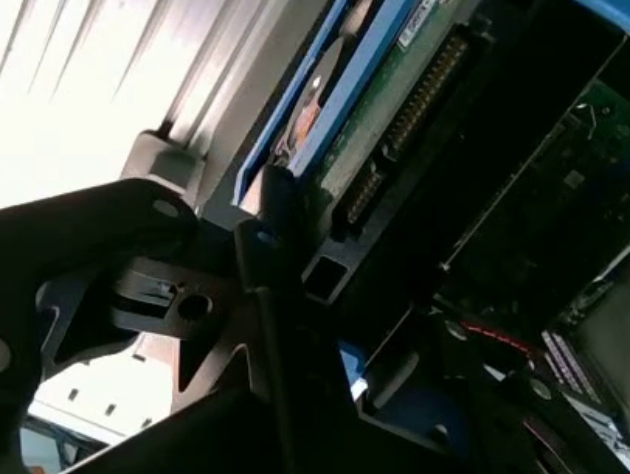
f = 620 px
Determine whether the spot at pixel x=276, y=56 is located at a distance greater than 9 inches from the camera.
Yes
Checking: how far is the spot at pixel x=542, y=2 from my camera right now? Measure in inches. Number only.
4
Tell me how far into the scene the spot at pixel x=155, y=240 sits, measured from the camera. Measure in inches. Number only.
4
distance from camera to the spot at pixel x=570, y=97? Measure in inches. Number only.
4
how far away is the spot at pixel x=436, y=70 from the spot at pixel x=155, y=240
Measure in inches. Number only.
2
Distance of the spot at pixel x=557, y=14 from the lens? Measure in inches. Number only.
4
Range to the spot at pixel x=436, y=70? Measure in inches. Number only.
5
What's the distance to the spot at pixel x=199, y=322 from the camera position? Measure in inches. Number only.
4
